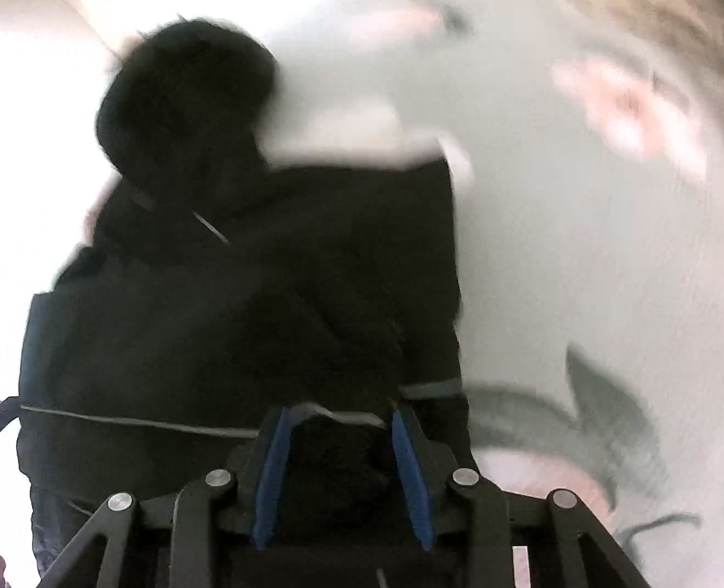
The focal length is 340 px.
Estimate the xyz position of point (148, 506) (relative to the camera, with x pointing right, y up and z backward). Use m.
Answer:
(-0.055, -0.053, -0.061)

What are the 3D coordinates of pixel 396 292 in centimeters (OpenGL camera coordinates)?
(1.9, 0.1, -18.6)

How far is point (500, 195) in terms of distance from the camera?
0.772 ft

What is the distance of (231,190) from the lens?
0.802 feet

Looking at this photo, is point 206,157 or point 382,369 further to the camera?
point 206,157

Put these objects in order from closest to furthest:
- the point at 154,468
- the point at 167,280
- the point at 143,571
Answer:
the point at 143,571 → the point at 154,468 → the point at 167,280

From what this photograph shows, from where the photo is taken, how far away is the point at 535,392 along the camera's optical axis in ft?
0.596

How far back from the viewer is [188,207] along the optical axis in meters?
0.247

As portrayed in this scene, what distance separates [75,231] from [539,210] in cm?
56.8

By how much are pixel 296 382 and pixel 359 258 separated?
7.8 centimetres

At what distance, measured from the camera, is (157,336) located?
19.9cm

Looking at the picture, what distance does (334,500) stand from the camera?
0.135 metres

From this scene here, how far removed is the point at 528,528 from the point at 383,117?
318mm

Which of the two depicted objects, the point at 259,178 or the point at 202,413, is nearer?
the point at 202,413

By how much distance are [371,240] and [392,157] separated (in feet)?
0.356

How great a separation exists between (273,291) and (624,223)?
0.877 ft

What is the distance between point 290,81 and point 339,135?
0.142 meters

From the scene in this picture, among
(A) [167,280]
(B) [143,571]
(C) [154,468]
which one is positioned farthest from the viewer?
(A) [167,280]

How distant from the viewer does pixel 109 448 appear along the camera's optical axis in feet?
0.566

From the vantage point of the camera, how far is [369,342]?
175 millimetres

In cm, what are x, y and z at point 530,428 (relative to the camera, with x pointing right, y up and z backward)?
(10.3, -7.8, -17.5)

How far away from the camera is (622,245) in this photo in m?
0.201
